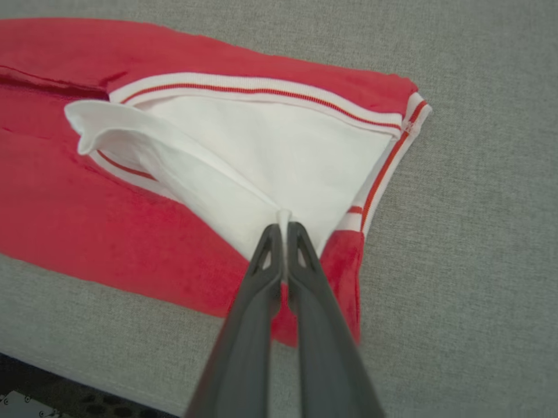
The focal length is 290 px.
For this image, determine the depth of the point at column 259, row 68. Approx. 6.3 inches.
How much further from the camera does the point at column 133, row 257 appear to be than the point at column 315, row 143? Approx. 1.0 inches.
I want to know how far the point at column 556, row 219 is from the camera. Approx. 6.4 inches.
Give an estimate of the distance between the point at column 259, row 68 and the point at column 133, row 257. Approx. 5.2 inches.
How far back from the lens is the point at column 446, row 235? Approx. 6.4 inches.
What distance is the point at column 521, row 306 from the camera at? Approx. 6.1 inches.
